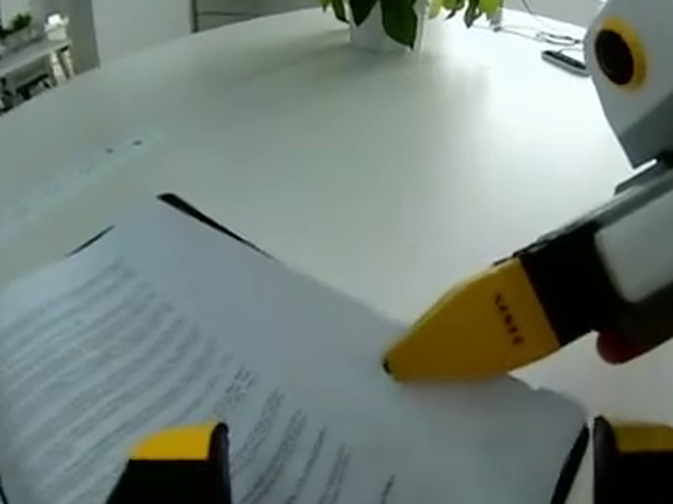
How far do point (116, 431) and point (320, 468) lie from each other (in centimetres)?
9.2

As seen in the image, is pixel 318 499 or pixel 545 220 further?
pixel 545 220

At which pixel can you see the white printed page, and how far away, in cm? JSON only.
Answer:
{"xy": [175, 337], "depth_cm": 18.9}

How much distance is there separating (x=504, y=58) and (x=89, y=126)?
0.682 m

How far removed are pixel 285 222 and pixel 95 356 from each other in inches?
5.84

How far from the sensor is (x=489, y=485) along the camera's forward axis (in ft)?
0.398

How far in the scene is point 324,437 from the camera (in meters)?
0.145

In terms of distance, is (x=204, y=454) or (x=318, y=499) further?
(x=318, y=499)

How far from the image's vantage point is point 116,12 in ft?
6.428

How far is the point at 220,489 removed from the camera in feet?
0.274

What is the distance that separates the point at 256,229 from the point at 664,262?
232mm

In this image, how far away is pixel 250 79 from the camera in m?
0.526

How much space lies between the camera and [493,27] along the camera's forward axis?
91.1 cm

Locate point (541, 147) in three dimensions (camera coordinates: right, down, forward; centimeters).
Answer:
(19.5, -10.3, 34.7)

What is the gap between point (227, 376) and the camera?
17.1cm

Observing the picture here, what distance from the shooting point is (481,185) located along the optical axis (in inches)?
11.59

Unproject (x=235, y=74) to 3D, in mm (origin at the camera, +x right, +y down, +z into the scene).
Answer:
(-161, -263, 558)
